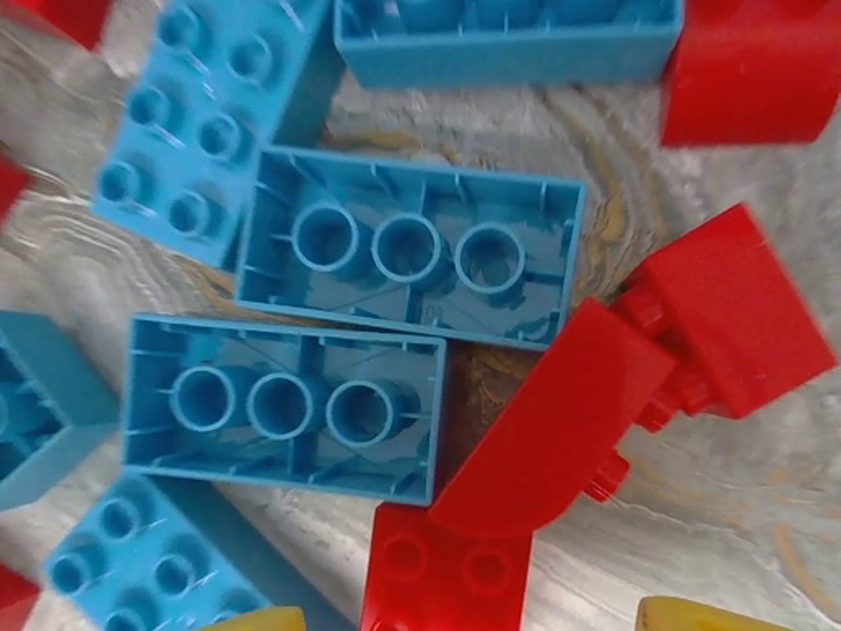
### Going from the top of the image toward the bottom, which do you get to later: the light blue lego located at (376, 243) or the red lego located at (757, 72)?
The light blue lego

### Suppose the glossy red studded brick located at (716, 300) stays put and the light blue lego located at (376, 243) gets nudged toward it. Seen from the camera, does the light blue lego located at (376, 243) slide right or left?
Right

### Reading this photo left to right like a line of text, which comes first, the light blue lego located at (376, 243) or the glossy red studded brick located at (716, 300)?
The light blue lego

